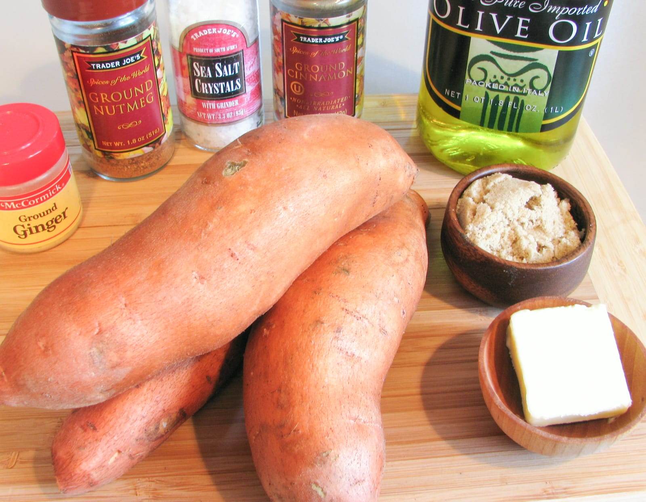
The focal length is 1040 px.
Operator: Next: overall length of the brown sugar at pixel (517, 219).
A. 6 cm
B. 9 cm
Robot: A.
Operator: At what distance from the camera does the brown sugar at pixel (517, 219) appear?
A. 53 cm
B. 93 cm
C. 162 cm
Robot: A.
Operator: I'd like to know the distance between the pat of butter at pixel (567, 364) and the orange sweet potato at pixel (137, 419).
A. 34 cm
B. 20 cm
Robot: B.
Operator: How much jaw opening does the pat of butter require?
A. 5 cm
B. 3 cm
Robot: A.
